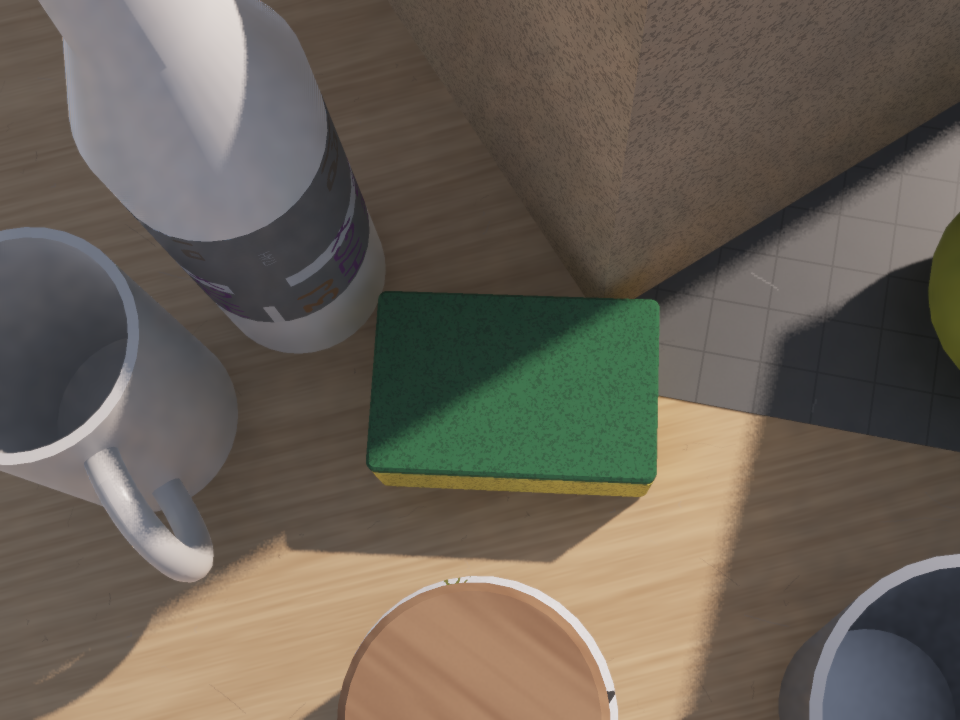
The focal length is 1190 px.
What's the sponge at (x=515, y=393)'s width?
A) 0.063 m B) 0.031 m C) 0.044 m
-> A)
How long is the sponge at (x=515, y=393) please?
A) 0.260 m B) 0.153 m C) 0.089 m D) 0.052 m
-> C)
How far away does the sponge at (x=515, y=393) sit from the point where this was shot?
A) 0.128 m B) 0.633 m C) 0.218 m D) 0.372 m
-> D)
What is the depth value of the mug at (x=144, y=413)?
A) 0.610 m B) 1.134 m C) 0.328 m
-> C)
